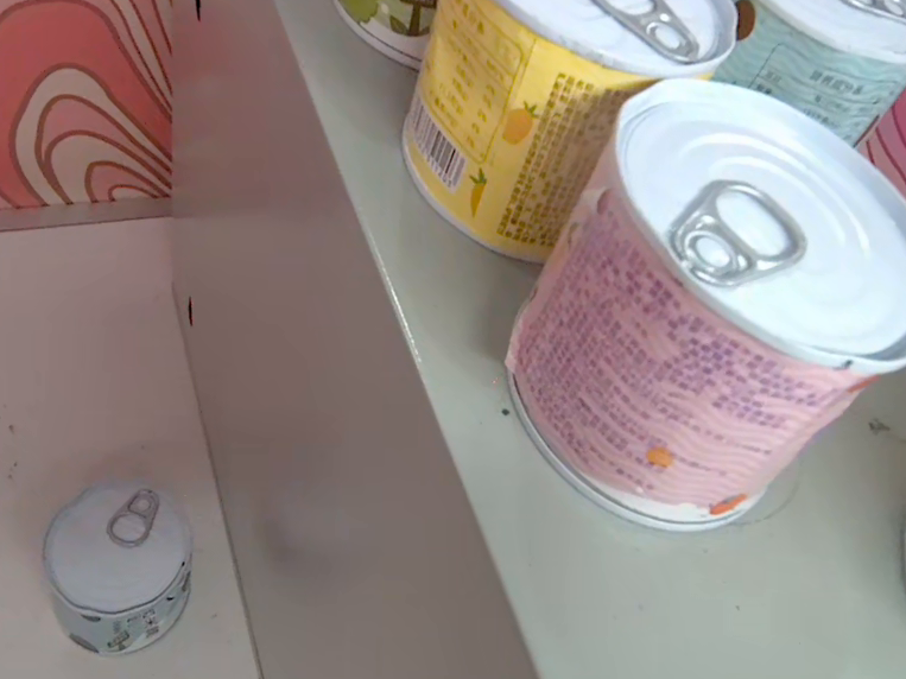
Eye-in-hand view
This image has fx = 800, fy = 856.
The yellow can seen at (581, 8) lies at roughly 191 millimetres from the camera.
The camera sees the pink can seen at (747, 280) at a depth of 148 millimetres.
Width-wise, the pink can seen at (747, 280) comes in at 63 millimetres.
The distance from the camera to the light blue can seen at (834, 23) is 227 millimetres.
